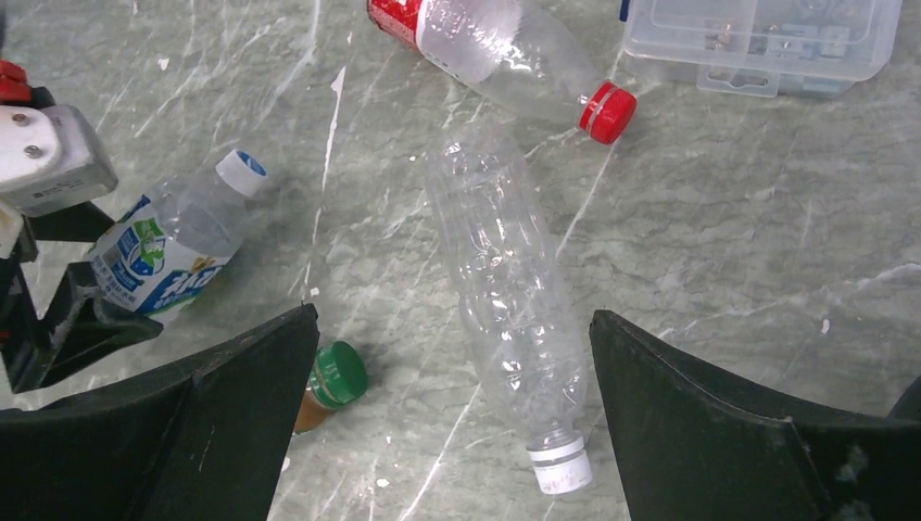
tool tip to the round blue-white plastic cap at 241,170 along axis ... 17.9 centimetres
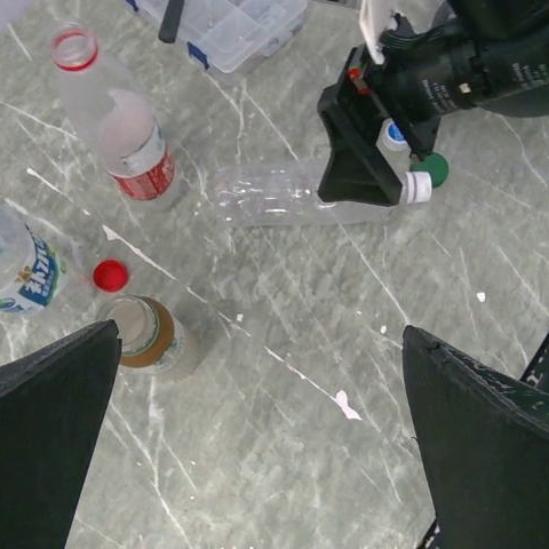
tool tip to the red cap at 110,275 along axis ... 23.4 centimetres
